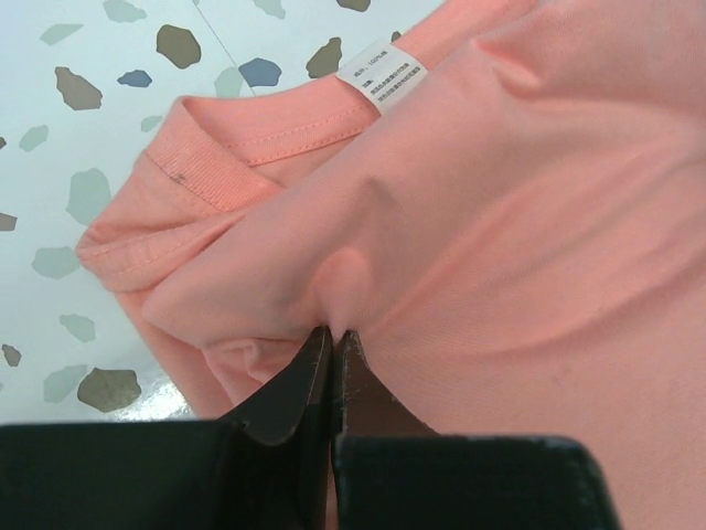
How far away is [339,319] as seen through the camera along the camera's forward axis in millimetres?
144

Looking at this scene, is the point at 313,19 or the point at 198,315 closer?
the point at 198,315

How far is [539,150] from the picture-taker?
0.153m

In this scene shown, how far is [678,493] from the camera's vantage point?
0.144m

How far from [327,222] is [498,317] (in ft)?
0.226

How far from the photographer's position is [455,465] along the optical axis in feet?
0.105

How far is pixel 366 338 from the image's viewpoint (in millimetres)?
151

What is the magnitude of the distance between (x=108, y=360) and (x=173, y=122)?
8.7cm

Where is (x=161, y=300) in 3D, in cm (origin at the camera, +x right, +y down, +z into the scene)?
(-6.5, 1.1, 14.0)

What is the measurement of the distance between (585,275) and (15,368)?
205 mm

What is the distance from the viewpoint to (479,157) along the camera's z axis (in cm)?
14.8

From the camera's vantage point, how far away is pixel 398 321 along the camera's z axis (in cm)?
15.2

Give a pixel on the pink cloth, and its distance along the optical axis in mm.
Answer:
(485, 221), 154 mm

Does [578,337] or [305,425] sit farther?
[578,337]

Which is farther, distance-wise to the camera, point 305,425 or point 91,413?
point 91,413

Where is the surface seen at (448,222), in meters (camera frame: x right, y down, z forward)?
(0.031, -0.016, 0.150)

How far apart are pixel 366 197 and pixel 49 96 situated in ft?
0.408

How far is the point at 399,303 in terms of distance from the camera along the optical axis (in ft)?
0.497
